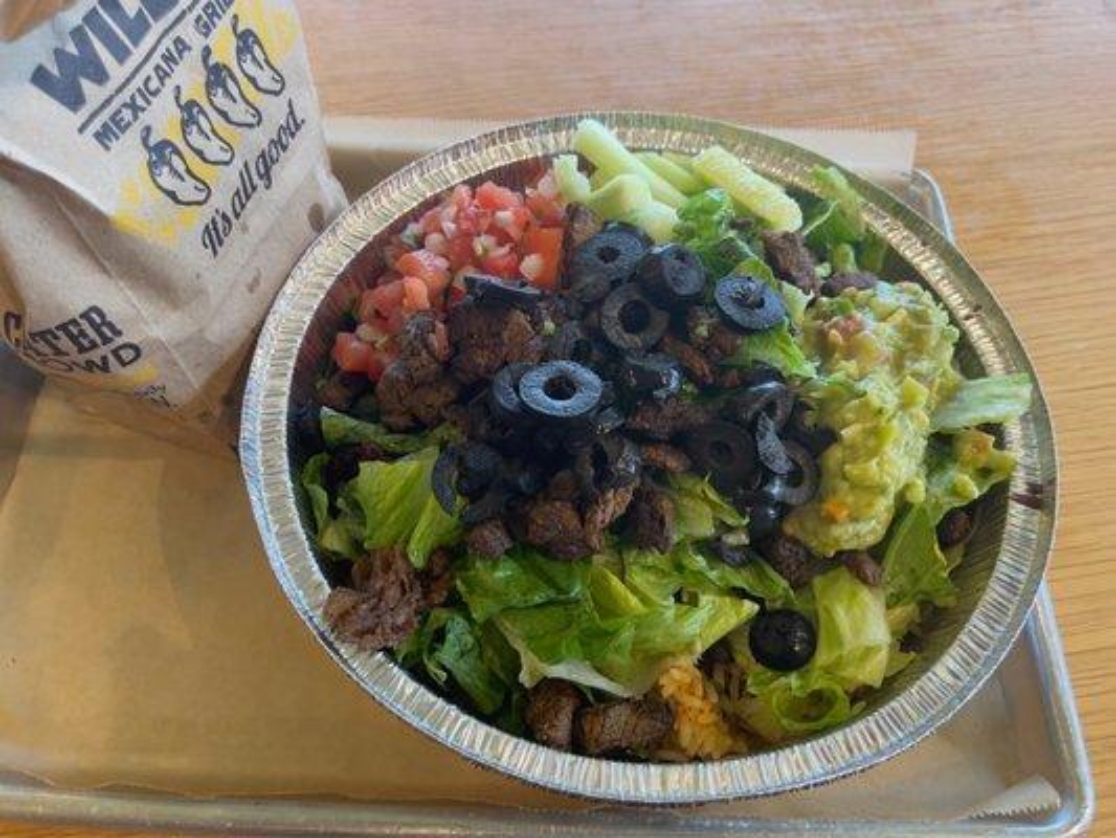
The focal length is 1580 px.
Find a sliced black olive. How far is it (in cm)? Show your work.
Pixel: (560, 390)
Endpoints: (520, 388), (601, 390)
Span in the image = sqrt((601 - 520)^2 + (390 - 388)^2) = 81 px
True span ≈ 2.1 cm
Depth = focal length * true span / span in the image = 1580 * 2.1 / 81 = 41.0 cm
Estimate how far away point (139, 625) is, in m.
0.466
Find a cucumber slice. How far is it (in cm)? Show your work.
Pixel: (748, 189)
Endpoints: (700, 153), (800, 225)
Span in the image = sqrt((800 - 700)^2 + (225 - 153)^2) = 123 px
True span ≈ 3.7 cm
Depth = focal length * true span / span in the image = 1580 * 3.7 / 123 = 47.5 cm
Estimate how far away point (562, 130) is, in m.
0.510
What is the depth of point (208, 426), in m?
0.478
